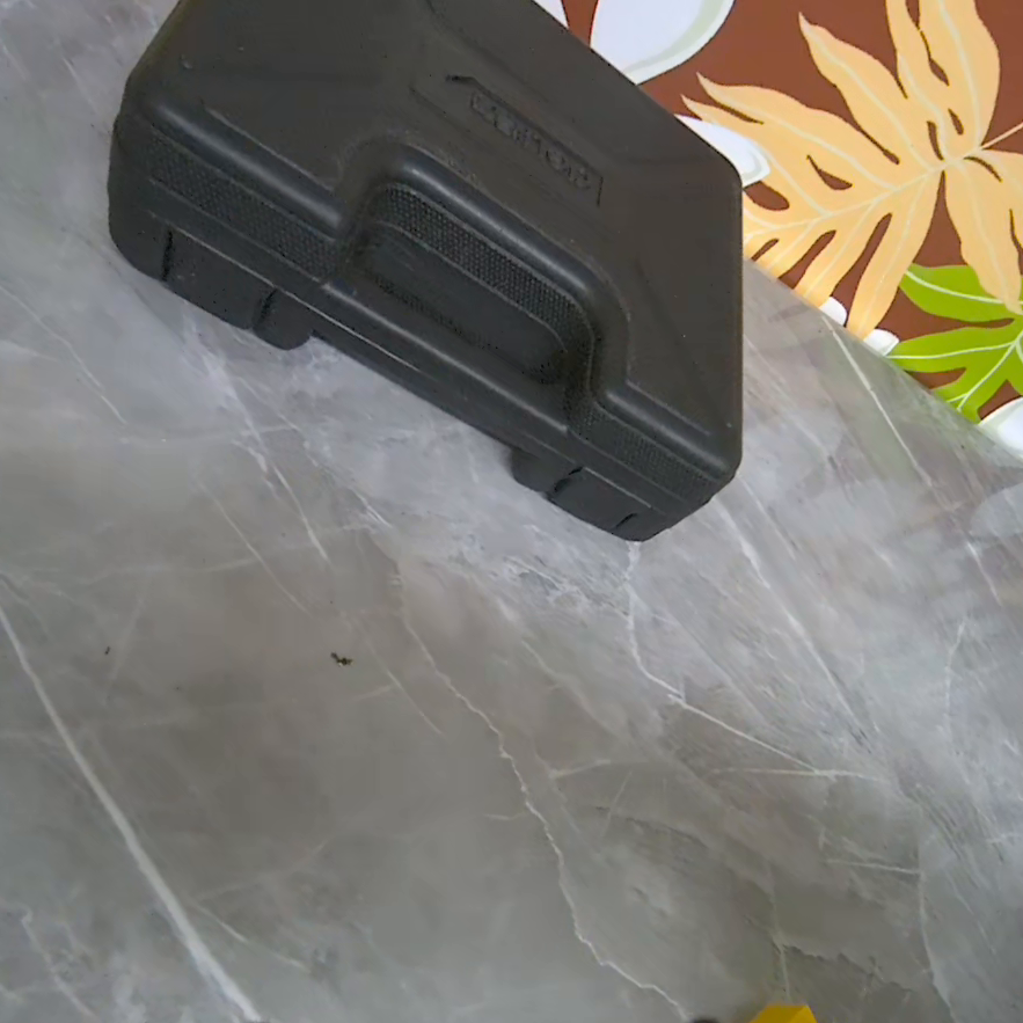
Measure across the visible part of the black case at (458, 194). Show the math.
Actual span ≈ 22.1 cm
Opposite edges: (161, 29), (740, 352)
Span in the image = sqrt((740 - 161)^2 + (352 - 29)^2) = 663 px
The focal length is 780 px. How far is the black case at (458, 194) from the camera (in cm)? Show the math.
Depth = focal length * actual span / span in the image = 780 * 22.1 / 663 = 26.0 cm
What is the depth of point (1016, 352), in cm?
55.9
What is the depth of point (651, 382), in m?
0.278
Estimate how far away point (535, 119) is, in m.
0.298
